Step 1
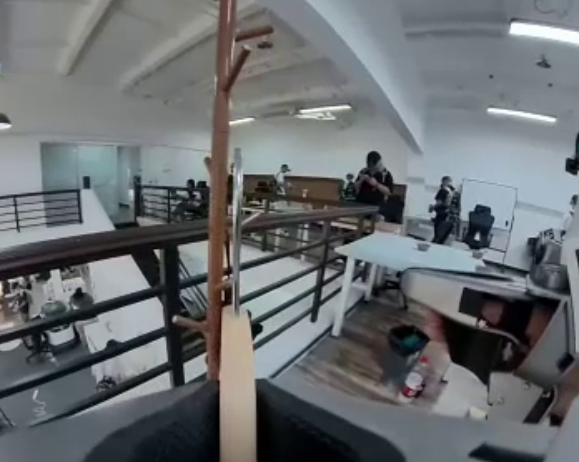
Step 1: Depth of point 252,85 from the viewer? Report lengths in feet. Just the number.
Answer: 17.5
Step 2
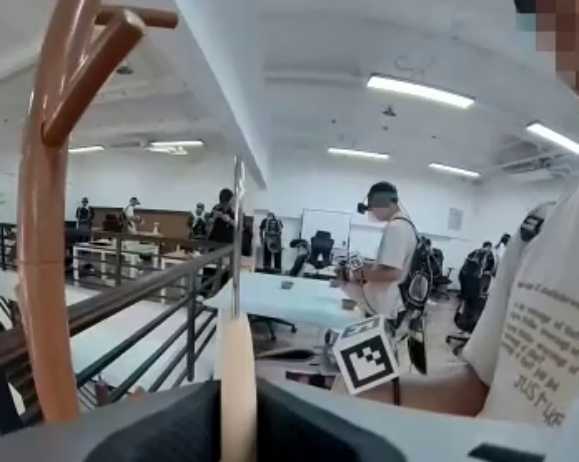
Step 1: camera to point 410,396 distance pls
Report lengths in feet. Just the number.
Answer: 4.4
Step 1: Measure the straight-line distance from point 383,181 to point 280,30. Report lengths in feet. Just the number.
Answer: 9.0
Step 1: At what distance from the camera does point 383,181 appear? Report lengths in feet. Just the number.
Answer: 12.4
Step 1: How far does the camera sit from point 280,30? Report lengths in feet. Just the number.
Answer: 11.0
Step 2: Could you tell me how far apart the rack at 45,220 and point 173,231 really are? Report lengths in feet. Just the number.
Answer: 19.6
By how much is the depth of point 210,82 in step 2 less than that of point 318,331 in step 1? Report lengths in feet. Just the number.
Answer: 1.3
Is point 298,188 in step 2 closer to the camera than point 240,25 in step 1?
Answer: no
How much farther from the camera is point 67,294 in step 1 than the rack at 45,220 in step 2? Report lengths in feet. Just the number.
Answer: 13.7
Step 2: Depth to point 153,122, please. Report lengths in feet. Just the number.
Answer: 15.5
